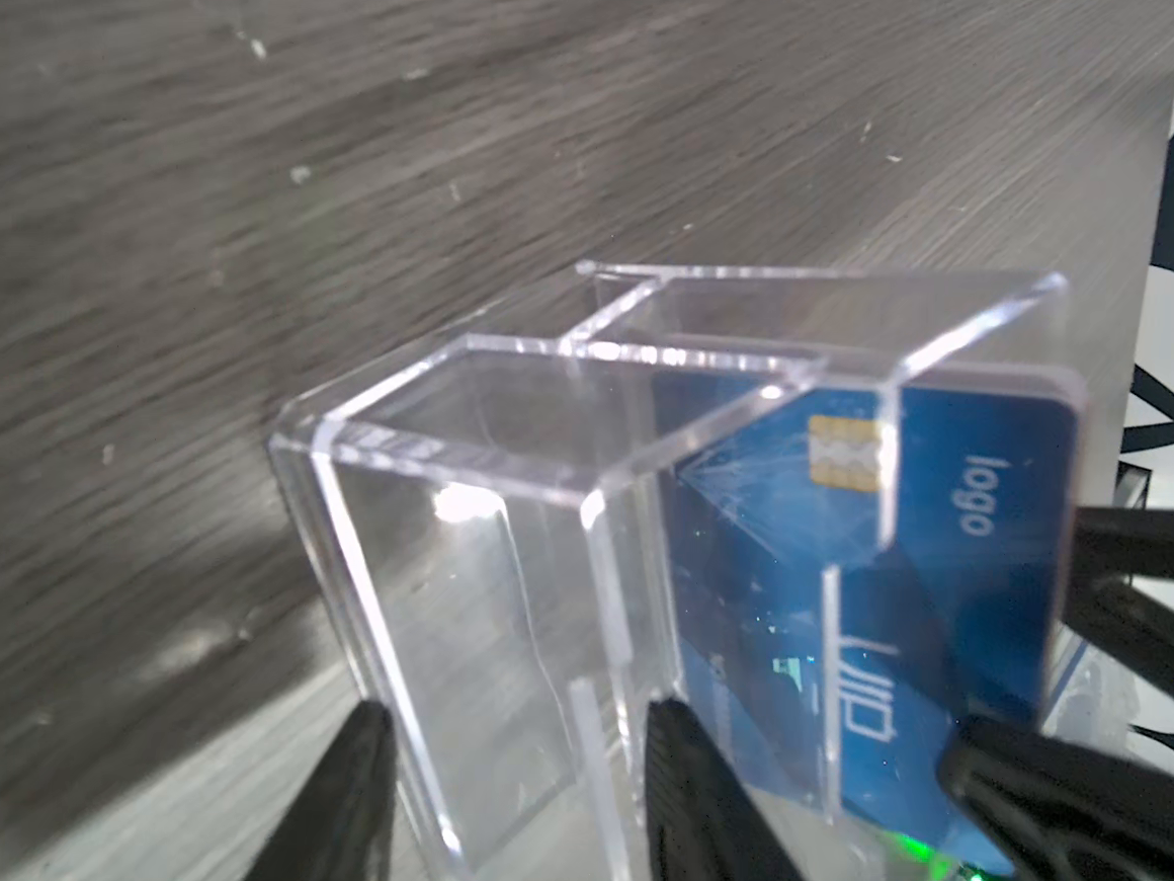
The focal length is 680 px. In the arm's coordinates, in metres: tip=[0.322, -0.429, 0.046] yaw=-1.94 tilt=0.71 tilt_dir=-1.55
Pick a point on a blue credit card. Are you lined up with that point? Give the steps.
Blue credit card: pixel (946, 605)
Going straight down, the gripper lands at: (413, 669)
Offset right in the picture: about 0.045 m
Offset up in the picture: about 0.023 m
Picture right, in the arm's axes = (cos(yaw), sin(yaw)) = (cos(-1.94), sin(-1.94)) = (-0.361, -0.933)
Picture up, in the arm's axes = (-sin(yaw), cos(yaw)) = (0.933, -0.361)
Move = offset right * picture right + offset up * picture up = 0.045 * (-0.361, -0.933) + 0.023 * (0.933, -0.361) = (0.005, -0.050) m
New position = tip + move = (0.322, -0.429) + (0.005, -0.050) = (0.327, -0.479) m
Distance to move = sqrt(0.005^2 + (-0.050)^2) = 0.050 m
Lined up (within 0.02 m)? 0.050 >= 0.02, so no
